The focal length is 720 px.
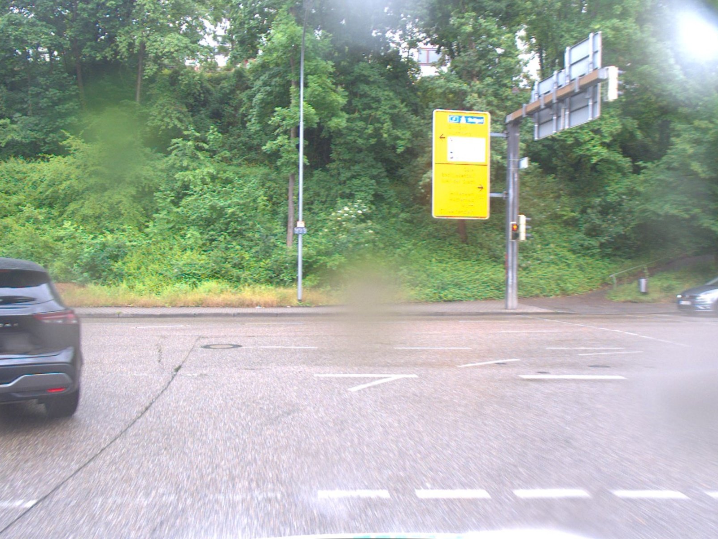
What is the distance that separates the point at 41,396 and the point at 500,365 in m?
7.31

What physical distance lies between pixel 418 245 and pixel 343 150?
5354 millimetres

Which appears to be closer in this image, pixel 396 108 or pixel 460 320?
pixel 460 320

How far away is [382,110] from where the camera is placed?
98.0 feet

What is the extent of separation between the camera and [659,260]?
33.7 m

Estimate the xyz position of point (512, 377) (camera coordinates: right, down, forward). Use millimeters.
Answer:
(2230, 1489, 10517)

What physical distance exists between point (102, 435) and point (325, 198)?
26.2 metres

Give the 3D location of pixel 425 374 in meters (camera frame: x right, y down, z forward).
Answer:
(0.96, 1.45, 10.53)

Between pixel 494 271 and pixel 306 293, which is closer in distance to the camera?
pixel 306 293

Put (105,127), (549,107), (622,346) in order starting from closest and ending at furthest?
(622,346)
(549,107)
(105,127)

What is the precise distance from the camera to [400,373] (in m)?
10.7

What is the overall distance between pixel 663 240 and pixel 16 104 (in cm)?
3388

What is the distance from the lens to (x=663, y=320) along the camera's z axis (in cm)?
2112

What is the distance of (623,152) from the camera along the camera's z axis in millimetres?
35499

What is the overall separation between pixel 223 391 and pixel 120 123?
29.5 metres

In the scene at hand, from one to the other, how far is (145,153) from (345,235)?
33.5 ft

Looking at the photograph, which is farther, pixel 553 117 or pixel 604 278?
pixel 604 278

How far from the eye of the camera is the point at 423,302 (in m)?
26.8

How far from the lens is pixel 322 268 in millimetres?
27727

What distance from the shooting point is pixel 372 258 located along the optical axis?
29033 millimetres

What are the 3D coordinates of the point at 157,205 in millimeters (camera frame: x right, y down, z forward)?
(-8558, -2609, 30876)

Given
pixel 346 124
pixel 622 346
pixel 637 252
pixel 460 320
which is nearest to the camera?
pixel 622 346

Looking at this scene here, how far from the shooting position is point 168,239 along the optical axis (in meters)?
29.4
